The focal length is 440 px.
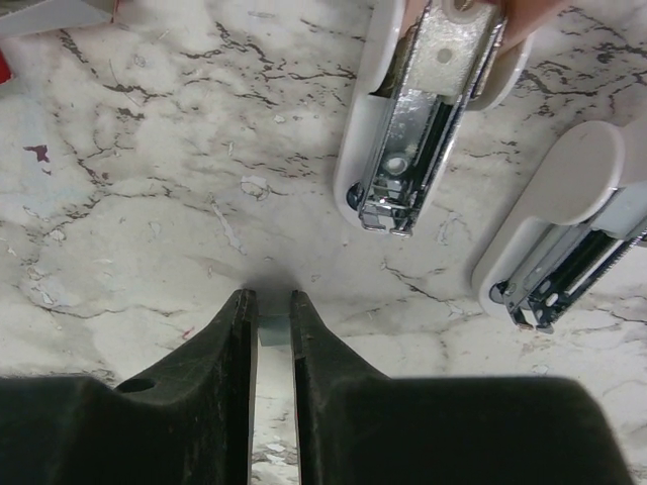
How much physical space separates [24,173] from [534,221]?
14.6 centimetres

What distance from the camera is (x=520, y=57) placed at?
0.084 meters

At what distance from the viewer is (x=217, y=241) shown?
0.137 metres

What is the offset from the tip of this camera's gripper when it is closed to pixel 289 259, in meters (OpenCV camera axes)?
(0.006, -0.014, -0.007)

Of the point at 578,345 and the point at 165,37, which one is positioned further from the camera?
the point at 578,345

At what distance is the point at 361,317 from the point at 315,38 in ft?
0.303

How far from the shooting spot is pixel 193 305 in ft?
0.498

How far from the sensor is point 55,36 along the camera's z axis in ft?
0.335

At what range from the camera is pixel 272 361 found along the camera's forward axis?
6.65 inches

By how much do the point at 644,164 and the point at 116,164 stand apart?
128mm

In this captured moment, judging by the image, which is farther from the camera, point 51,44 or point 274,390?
point 274,390

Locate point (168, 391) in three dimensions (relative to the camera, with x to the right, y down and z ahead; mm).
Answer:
(-24, 23, 66)

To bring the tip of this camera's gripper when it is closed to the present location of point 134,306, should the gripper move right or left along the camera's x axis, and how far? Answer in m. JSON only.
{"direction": "left", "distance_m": 0.051}

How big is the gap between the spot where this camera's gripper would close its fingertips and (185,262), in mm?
32

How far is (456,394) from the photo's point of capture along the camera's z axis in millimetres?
34

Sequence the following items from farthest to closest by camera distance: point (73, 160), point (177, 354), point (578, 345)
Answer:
point (578, 345)
point (73, 160)
point (177, 354)

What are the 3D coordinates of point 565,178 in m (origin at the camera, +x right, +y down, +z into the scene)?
(0.060, -0.016, 0.113)

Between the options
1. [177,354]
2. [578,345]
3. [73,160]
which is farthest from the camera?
[578,345]

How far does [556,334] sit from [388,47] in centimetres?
12.8

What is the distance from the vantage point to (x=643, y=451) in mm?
205

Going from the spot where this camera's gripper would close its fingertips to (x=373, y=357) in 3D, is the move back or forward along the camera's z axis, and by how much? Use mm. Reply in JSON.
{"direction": "forward", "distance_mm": 20}

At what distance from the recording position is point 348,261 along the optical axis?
14.3cm

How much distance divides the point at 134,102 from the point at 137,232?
1.64 inches

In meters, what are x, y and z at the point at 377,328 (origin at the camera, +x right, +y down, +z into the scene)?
(0.019, 0.031, 0.160)

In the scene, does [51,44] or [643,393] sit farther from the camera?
[643,393]

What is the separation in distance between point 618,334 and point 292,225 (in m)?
0.124

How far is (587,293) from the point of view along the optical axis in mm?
152
